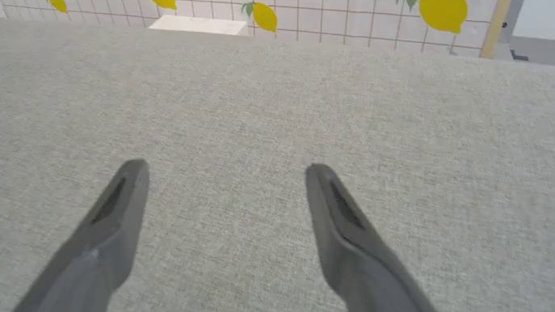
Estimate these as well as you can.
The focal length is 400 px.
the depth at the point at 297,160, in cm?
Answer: 21.3 cm from the camera.
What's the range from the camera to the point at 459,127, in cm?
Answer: The point at 459,127 sits about 24.0 cm away.
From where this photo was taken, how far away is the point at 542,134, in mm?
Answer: The camera is 237 mm from the point at 542,134.
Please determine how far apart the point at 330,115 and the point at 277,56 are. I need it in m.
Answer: Somewhere around 0.090 m.
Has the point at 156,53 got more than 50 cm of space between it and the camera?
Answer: nope
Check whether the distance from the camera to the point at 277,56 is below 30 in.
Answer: yep
